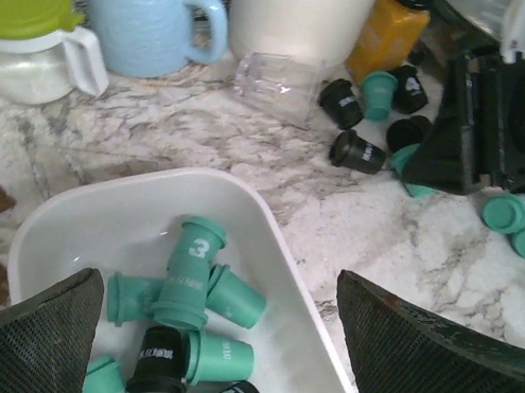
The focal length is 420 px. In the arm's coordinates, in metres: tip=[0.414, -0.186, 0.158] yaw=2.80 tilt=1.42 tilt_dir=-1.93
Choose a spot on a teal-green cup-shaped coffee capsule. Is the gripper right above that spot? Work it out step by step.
Teal-green cup-shaped coffee capsule: at (233, 300)
Going straight down, the gripper lands at: (180, 358)
Gap right in the picture ≈ 0.033 m
Gap up in the picture ≈ 0.039 m
Picture right, in the arm's axes = (cos(yaw), sin(yaw)) = (cos(2.80), sin(2.80)) = (-0.942, 0.335)
Picture up, in the arm's axes = (-sin(yaw), cos(yaw)) = (-0.335, -0.942)
Move = gap right * picture right + gap up * picture up = 0.033 * (-0.942, 0.335) + 0.039 * (-0.335, -0.942) = (-0.044, -0.026) m
Goal = tip + move = (0.414, -0.186) + (-0.044, -0.026) = (0.370, -0.212) m
Length of the move = sqrt((-0.044)^2 + (-0.026)^2) = 0.051 m
Lined up (within 0.02 m)? 0.051 >= 0.02, so no
